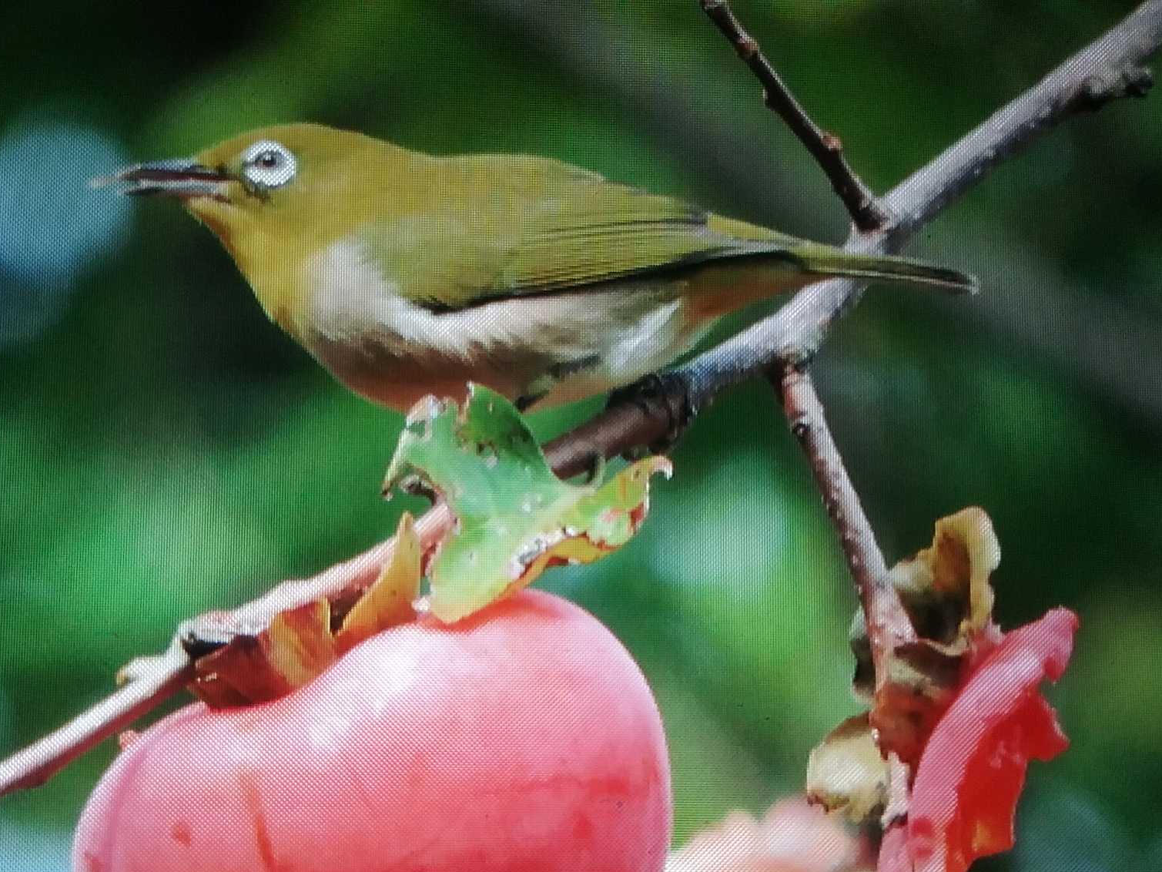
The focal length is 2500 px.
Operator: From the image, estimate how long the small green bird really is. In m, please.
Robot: It comes to about 0.124 metres.
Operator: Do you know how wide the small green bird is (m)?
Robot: Around 0.034 metres across.
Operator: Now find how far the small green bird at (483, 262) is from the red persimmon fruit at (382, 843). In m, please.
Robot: They're about 0.104 metres apart.
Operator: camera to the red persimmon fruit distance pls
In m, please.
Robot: Approximately 0.283 metres.
